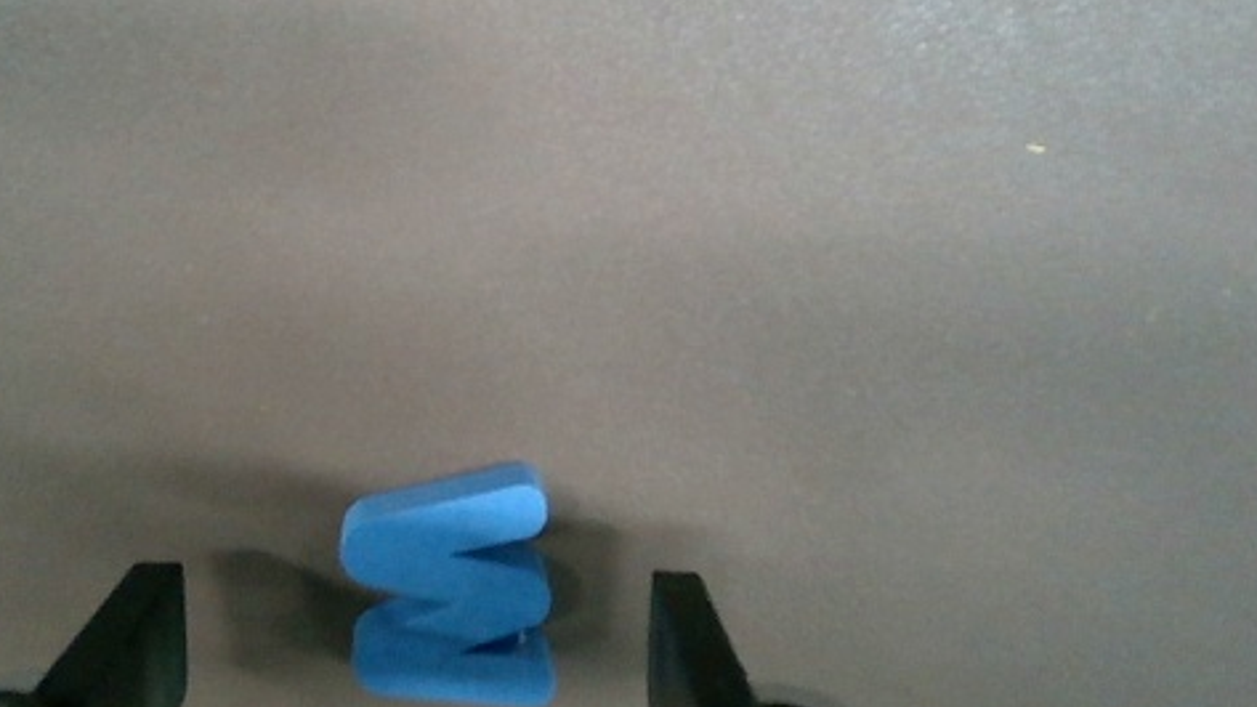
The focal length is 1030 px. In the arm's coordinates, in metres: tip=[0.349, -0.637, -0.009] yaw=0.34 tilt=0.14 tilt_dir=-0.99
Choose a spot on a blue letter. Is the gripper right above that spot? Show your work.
Blue letter: pixel (450, 588)
Going straight down, the gripper lands at: (416, 639)
Offset right in the picture ≈ 0.006 m
Offset up in the picture ≈ 0.013 m
Picture right, in the arm's axes = (cos(yaw), sin(yaw)) = (cos(0.34), sin(0.34)) = (0.943, 0.333)
Picture up, in the arm's axes = (-sin(yaw), cos(yaw)) = (-0.333, 0.943)
Move = offset right · picture right + offset up · picture up = 0.006 · (0.943, 0.333) + 0.013 · (-0.333, 0.943) = (0.001, 0.014) m
Target = tip + move = (0.349, -0.637) + (0.001, 0.014) = (0.350, -0.623) m
Length of the move = √(0.001² + 0.014²) = 0.014 m
Lined up (within 0.02 m)? 0.014 < 0.02, so yes
